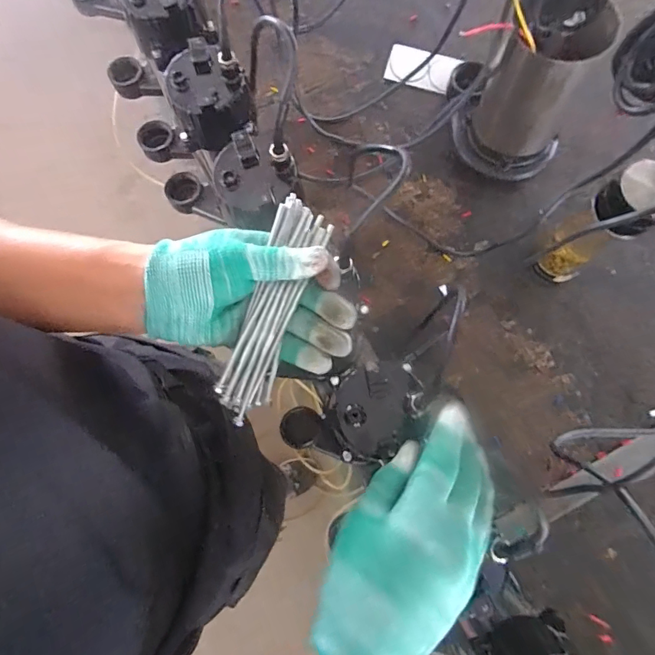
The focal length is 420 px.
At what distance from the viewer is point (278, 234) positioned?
0.318 meters

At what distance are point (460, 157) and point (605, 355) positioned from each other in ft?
1.222

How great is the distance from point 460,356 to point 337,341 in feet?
1.204

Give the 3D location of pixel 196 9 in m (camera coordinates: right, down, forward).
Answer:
(-0.150, -0.365, 0.478)

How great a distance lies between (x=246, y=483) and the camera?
1.532 ft

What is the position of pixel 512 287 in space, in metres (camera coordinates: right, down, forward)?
(0.278, -0.061, 0.626)

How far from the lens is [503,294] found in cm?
62.6

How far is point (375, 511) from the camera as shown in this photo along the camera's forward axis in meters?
0.276

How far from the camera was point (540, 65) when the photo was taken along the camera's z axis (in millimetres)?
487

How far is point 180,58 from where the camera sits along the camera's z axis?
0.444 m

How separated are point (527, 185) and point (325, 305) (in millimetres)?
493

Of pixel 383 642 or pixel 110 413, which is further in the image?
pixel 110 413

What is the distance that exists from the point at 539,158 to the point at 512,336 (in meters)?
0.274

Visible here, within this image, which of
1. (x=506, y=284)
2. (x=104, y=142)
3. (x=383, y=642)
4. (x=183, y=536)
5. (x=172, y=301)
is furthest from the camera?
(x=104, y=142)

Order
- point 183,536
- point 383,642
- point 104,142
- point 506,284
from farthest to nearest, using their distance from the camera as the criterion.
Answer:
point 104,142 → point 506,284 → point 183,536 → point 383,642

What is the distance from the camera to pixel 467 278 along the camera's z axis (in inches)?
24.92

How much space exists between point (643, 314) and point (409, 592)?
59.7 centimetres

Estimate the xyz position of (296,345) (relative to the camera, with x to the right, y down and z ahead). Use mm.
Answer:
(-24, 14, 323)

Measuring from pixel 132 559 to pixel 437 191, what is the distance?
0.620m

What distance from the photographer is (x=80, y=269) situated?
292mm

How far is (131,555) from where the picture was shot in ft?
0.862

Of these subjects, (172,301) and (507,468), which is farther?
(507,468)
